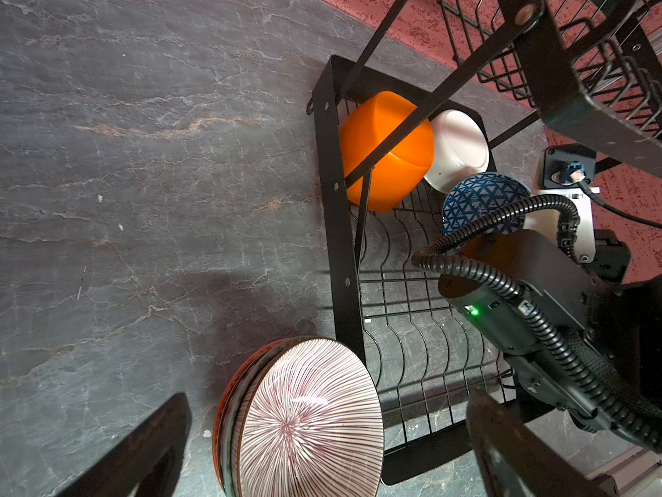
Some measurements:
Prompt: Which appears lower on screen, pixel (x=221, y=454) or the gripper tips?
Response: Pixel (x=221, y=454) is lower in the camera image.

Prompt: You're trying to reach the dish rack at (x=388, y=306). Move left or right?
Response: Right, that's it.

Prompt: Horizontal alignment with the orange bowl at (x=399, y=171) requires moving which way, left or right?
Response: My answer: right.

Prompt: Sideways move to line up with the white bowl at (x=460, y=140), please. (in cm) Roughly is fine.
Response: 18 cm right, more or less.

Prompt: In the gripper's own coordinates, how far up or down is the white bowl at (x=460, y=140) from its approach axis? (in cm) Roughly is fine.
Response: Go 4 cm up.

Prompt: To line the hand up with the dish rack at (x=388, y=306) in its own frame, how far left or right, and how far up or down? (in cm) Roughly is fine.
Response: You'd move 7 cm right and 13 cm down.

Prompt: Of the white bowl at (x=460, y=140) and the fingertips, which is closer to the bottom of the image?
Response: The fingertips are nearer the bottom of the image than the white bowl at (x=460, y=140).

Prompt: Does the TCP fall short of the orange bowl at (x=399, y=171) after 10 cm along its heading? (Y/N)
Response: Y

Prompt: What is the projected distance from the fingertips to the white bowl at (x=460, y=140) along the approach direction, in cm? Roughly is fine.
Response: The white bowl at (x=460, y=140): 34 cm.

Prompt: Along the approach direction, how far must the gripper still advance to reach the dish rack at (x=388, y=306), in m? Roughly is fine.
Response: Estimated 0.21 m.

